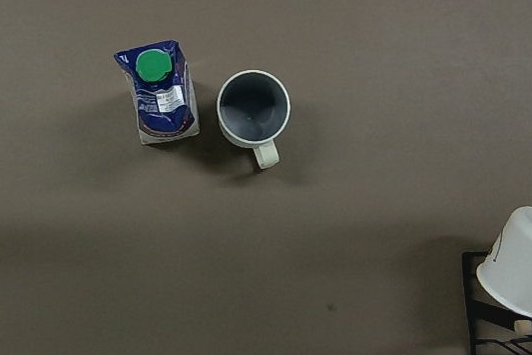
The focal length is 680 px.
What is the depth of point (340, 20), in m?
0.88
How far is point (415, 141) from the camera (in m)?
0.85
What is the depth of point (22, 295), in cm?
83.8
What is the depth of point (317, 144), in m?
0.85
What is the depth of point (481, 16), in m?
0.88
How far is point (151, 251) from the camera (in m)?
0.84
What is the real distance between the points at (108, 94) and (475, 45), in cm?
47.2
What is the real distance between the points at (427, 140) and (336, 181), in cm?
12.4
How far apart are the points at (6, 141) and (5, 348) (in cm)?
25.2
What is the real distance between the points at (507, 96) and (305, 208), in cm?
28.9
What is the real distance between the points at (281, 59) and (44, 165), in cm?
32.7
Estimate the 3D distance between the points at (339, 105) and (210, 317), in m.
0.31
